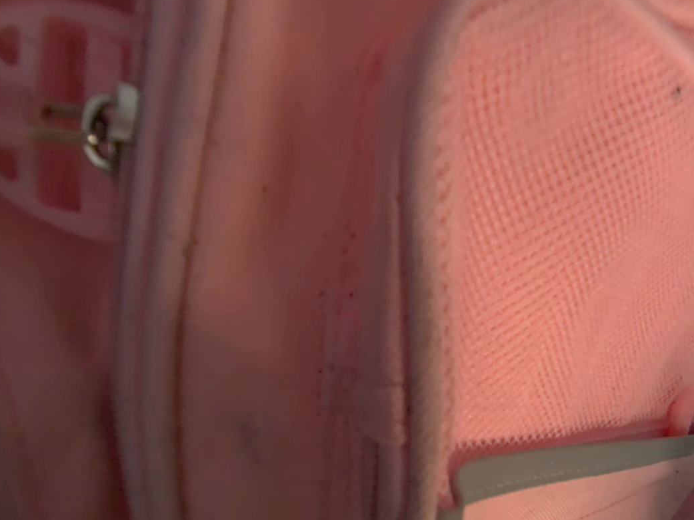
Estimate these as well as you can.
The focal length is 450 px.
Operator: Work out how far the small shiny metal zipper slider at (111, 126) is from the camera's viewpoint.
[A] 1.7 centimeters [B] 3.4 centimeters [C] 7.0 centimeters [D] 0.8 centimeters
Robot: C
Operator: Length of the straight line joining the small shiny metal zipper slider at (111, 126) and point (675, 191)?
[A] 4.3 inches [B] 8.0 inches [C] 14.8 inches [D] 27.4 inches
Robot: A
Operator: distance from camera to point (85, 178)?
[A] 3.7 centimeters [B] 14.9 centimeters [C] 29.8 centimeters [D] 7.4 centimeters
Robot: D
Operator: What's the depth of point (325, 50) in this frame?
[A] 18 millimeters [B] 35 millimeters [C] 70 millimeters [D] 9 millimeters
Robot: C
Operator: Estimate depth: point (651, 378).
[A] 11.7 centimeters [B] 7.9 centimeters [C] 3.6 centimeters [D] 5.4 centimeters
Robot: A
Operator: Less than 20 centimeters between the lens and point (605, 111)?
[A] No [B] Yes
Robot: B
